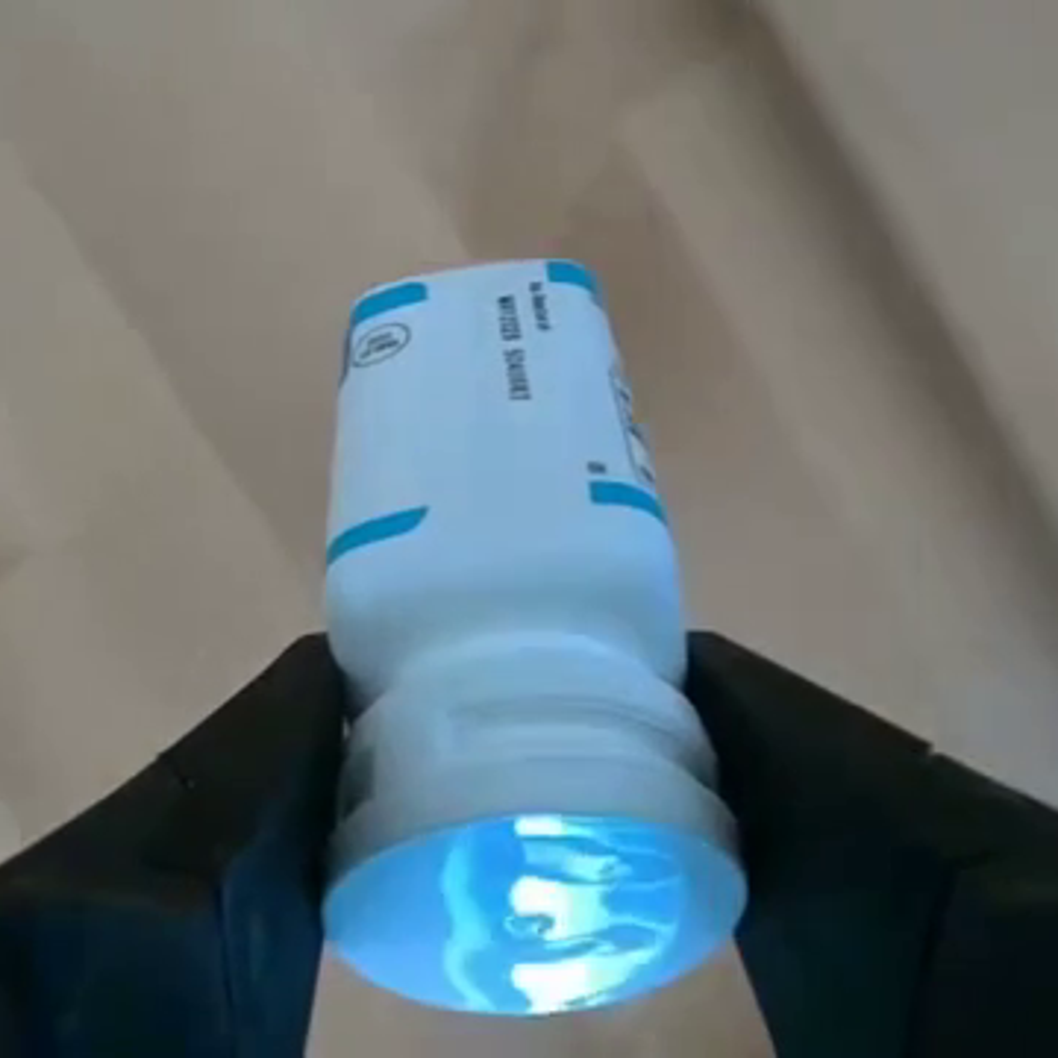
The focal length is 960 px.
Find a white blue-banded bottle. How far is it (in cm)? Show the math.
Pixel: (498, 468)
Edges: (330, 637), (686, 637)
Size in pixels = 686 - 330 = 356 px
Real size ≈ 3.6 cm
Distance = focal length · real size / size in pixels = 960 · 3.6 / 356 = 9.7 cm
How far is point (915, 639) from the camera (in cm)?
26.2
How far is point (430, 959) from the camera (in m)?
0.088
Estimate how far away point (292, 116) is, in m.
0.255
